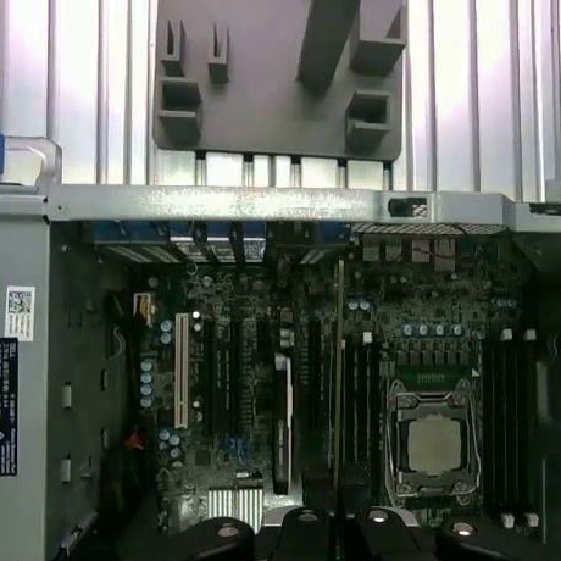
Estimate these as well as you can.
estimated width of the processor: 44 mm
